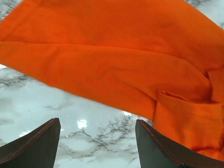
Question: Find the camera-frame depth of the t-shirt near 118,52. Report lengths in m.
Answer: around 0.272 m

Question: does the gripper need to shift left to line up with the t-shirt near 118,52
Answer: nope

